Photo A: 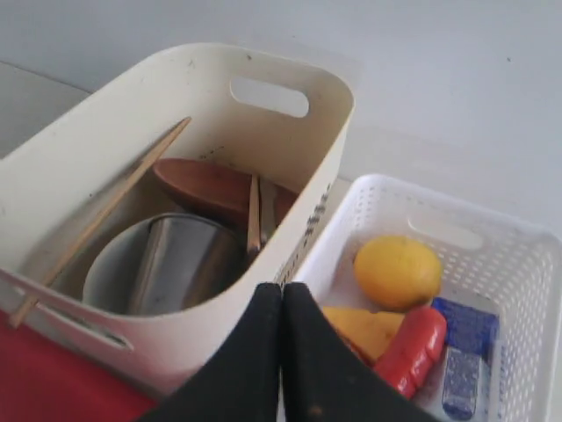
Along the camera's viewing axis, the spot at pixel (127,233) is 33 cm out.
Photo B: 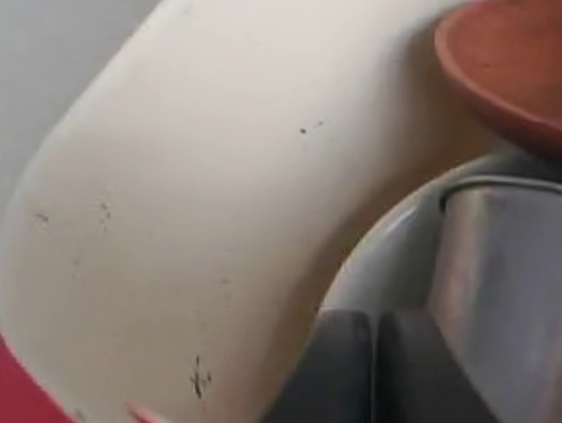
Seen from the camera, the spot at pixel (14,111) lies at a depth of 54 cm.
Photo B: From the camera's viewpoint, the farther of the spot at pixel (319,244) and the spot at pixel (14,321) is the spot at pixel (319,244).
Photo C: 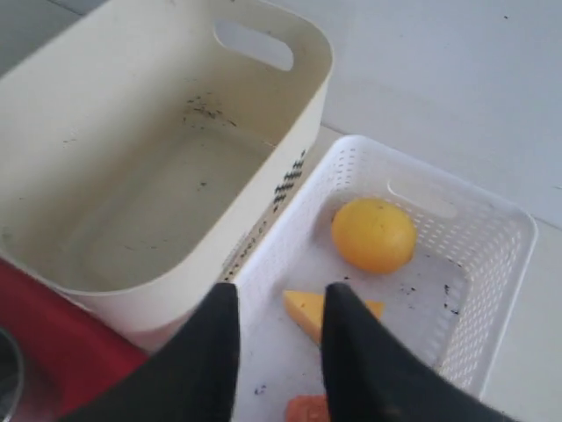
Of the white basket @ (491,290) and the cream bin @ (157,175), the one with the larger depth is the cream bin.
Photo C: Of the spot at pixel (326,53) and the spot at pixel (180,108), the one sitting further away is the spot at pixel (180,108).
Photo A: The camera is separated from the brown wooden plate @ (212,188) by 34 cm.
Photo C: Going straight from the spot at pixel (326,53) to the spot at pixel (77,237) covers 25 cm.
